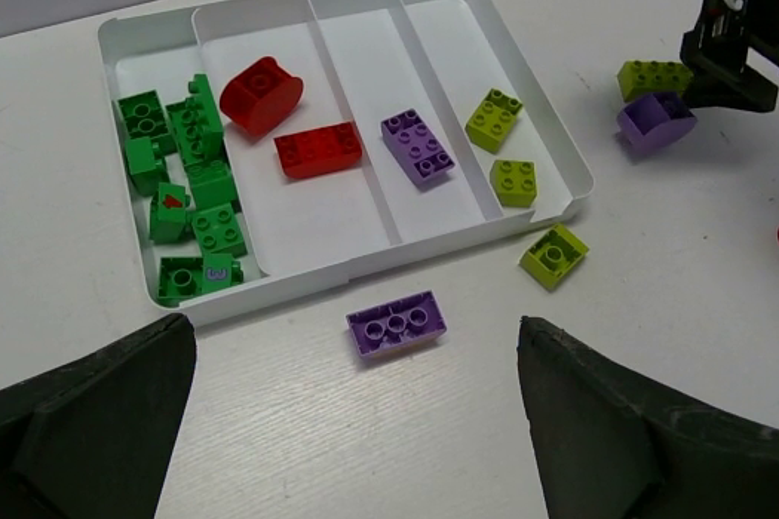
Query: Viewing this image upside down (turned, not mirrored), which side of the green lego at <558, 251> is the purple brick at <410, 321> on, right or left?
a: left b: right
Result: b
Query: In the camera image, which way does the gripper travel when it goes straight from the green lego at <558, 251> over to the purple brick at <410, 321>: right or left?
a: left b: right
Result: a
